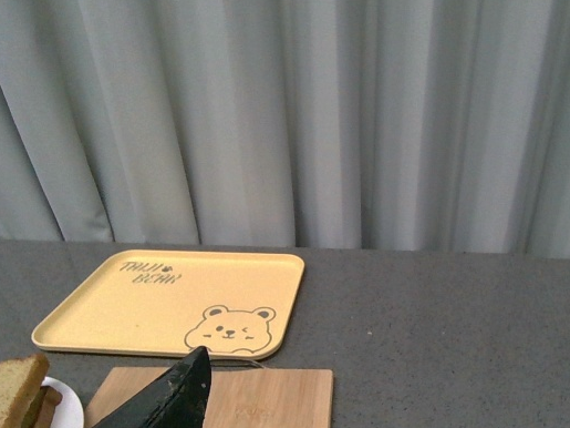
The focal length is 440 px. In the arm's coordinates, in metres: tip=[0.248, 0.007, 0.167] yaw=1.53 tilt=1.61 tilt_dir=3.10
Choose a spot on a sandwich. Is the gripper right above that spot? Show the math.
Sandwich: pixel (24, 404)
Going straight down, the gripper lands: below the picture
Gap right in the picture ~ -0.287 m
Gap up in the picture ~ 0.186 m
Picture right, in the arm's axes = (cos(yaw), sin(yaw)) = (cos(1.53), sin(1.53)) = (0.041, 0.999)
Picture up, in the arm's axes = (-sin(yaw), cos(yaw)) = (-0.999, 0.041)
Move = gap right * picture right + gap up * picture up = -0.287 * (0.041, 0.999) + 0.186 * (-0.999, 0.041) = (-0.198, -0.279) m
Goal = tip + move = (0.248, 0.007) + (-0.198, -0.279) = (0.050, -0.272) m
Length of the move = sqrt((-0.198)**2 + (-0.279)**2) = 0.342 m
Lined up (within 0.02 m)? 0.342 >= 0.02, so no
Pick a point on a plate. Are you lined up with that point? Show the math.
Plate: pixel (66, 426)
Going straight down, the gripper lands: below the picture
Gap right in the picture ~ -0.272 m
Gap up in the picture ~ 0.199 m
Picture right, in the arm's axes = (cos(yaw), sin(yaw)) = (cos(1.53), sin(1.53)) = (0.041, 0.999)
Picture up, in the arm's axes = (-sin(yaw), cos(yaw)) = (-0.999, 0.041)
Move = gap right * picture right + gap up * picture up = -0.272 * (0.041, 0.999) + 0.199 * (-0.999, 0.041) = (-0.210, -0.264) m
Goal = tip + move = (0.248, 0.007) + (-0.210, -0.264) = (0.038, -0.257) m
Length of the move = sqrt((-0.210)**2 + (-0.264)**2) = 0.337 m
Lined up (within 0.02 m)? 0.337 >= 0.02, so no
